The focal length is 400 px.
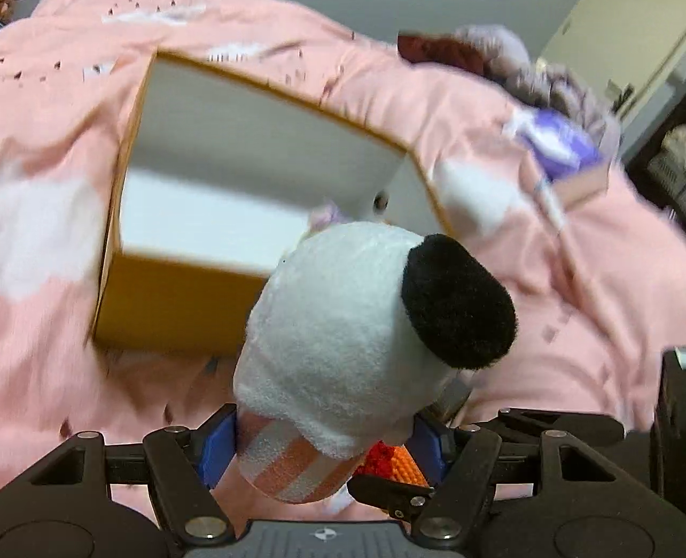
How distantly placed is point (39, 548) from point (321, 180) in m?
0.44

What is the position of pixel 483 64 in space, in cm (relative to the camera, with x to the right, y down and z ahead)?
(30.2, -46.5, 73.1)

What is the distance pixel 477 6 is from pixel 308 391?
2530 mm

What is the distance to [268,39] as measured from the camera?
2.117 ft

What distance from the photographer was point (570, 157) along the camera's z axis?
0.43 m

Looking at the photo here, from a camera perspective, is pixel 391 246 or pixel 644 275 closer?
pixel 391 246

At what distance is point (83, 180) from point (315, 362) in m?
0.26

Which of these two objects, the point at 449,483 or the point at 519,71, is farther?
the point at 519,71

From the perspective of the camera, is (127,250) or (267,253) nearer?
(127,250)

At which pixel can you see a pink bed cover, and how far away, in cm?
(29, 334), 17.3 cm

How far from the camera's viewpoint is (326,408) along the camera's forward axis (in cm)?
10.5

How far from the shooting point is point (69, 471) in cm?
6.9

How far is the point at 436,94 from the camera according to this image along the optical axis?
498 millimetres

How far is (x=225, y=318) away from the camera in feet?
0.77

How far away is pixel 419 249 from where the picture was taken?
99 millimetres

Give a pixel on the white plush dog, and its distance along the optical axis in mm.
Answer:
[344,334], 98 mm

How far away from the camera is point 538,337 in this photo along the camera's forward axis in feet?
1.03

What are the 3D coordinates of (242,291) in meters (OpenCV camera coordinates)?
(-0.055, 0.006, 0.213)

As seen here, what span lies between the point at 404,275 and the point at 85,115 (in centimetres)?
32.5
